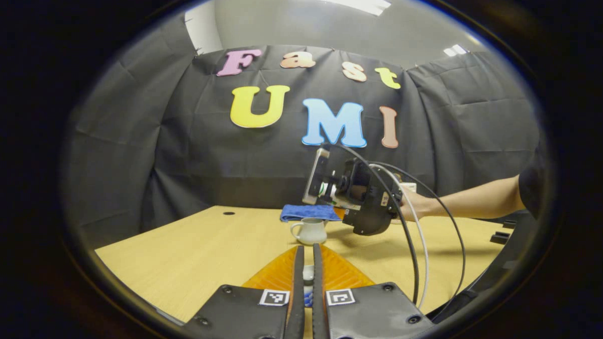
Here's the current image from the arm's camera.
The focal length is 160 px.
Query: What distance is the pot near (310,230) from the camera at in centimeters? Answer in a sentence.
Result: The camera is 38.7 centimetres from the pot near (310,230).
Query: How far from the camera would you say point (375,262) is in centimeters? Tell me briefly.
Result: Approximately 26.7 centimetres.
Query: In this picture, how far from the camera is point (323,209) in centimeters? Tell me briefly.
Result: 68.8 centimetres or so.
